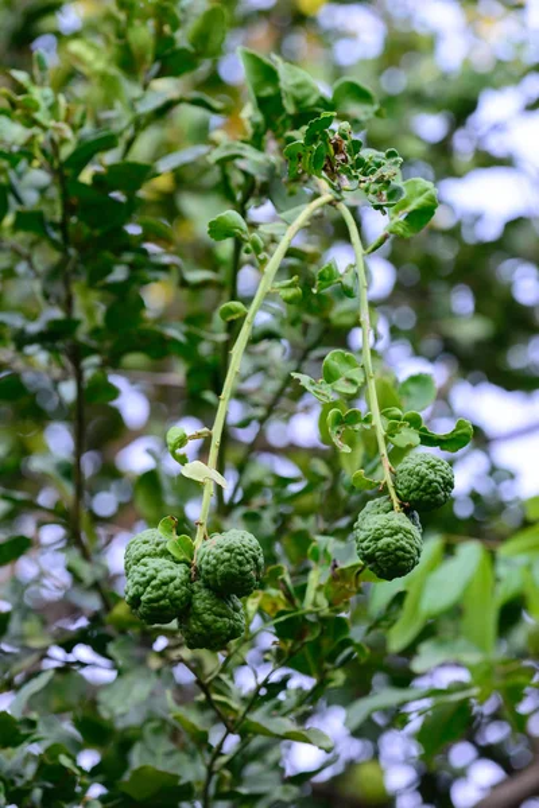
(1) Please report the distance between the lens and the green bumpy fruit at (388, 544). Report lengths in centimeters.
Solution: Depth: 106.3 centimeters.
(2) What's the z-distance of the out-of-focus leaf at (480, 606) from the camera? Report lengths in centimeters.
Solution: About 177.5 centimeters.
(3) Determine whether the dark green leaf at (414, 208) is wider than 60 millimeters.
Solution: No.
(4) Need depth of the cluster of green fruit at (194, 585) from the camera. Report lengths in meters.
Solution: 1.079 meters from the camera.
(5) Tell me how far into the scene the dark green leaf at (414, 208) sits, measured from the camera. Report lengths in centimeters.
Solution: Looks like 119.6 centimeters.
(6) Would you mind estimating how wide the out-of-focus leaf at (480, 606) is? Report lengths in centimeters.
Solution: I'd estimate 3.7 centimeters.
